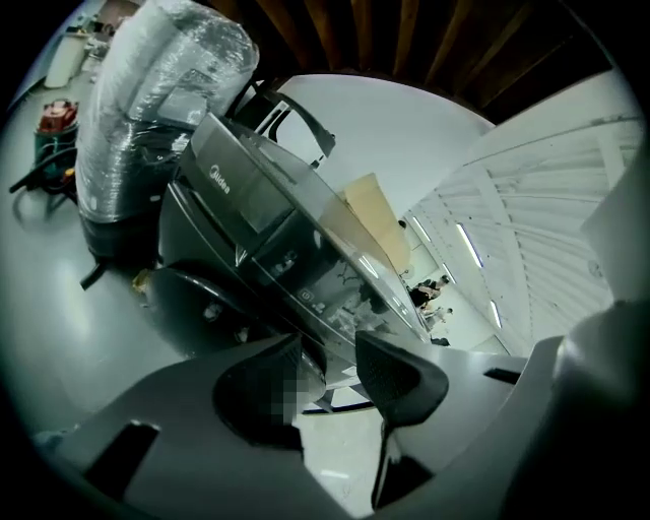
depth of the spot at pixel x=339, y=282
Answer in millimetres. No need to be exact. 185
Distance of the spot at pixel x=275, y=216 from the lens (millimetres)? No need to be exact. 162
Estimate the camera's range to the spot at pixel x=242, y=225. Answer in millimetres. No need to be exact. 170
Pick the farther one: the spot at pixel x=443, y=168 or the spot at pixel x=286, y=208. spot at pixel x=443, y=168
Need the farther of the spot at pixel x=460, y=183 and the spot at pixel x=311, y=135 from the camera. spot at pixel x=460, y=183
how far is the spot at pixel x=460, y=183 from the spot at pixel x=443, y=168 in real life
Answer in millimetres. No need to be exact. 1466
